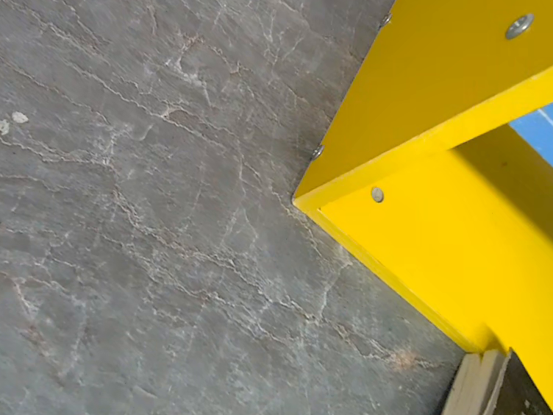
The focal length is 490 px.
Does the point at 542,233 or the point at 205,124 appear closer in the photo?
the point at 205,124

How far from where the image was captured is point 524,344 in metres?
0.364

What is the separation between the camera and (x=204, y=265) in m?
0.268

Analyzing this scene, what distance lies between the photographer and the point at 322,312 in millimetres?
300

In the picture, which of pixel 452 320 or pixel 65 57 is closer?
pixel 65 57

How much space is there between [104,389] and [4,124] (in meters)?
0.131

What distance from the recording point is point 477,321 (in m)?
0.347

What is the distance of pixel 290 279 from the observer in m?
0.294

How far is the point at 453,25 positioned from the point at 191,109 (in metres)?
0.143

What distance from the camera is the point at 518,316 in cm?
36.6

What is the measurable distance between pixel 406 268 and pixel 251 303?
0.345ft

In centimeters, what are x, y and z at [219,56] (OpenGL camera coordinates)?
(-3.7, 8.8, -30.5)

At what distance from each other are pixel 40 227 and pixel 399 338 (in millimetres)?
220

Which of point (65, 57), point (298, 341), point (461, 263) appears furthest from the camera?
point (461, 263)

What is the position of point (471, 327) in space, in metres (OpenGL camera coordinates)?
(0.118, -0.070, -0.343)

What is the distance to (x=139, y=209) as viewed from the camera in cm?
25.6

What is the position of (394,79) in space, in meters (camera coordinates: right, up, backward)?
(0.063, 0.068, -0.293)

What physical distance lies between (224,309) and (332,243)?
83 millimetres

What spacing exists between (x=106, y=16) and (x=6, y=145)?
0.094 metres

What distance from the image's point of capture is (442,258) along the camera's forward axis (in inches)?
13.52

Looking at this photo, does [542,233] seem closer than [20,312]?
No

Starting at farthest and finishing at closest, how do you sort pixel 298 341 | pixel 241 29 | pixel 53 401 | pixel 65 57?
pixel 241 29
pixel 298 341
pixel 65 57
pixel 53 401

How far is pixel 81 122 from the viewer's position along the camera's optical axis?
25.0cm
